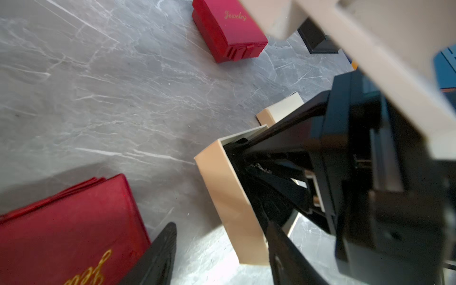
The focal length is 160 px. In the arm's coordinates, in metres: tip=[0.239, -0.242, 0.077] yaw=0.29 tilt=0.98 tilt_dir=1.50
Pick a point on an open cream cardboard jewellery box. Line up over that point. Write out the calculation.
Open cream cardboard jewellery box: at (227, 197)
Where the gripper would land: (191, 225)
Gap right in the picture ≈ 0.011 m
Gap up in the picture ≈ 0.020 m
Picture right, in the arm's axes = (cos(yaw), sin(yaw)) = (cos(0.29), sin(0.29)) = (0.958, 0.286)
Picture up, in the arm's axes = (-sin(yaw), cos(yaw)) = (-0.286, 0.958)
Move = gap right * picture right + gap up * picture up = 0.011 * (0.958, 0.286) + 0.020 * (-0.286, 0.958) = (0.005, 0.022) m
Goal = tip + move = (0.239, -0.242) + (0.005, 0.022) = (0.244, -0.220) m
Distance to move = sqrt(0.005^2 + 0.022^2) = 0.023 m
Already lined up (within 0.02 m)? 0.023 >= 0.02, so no
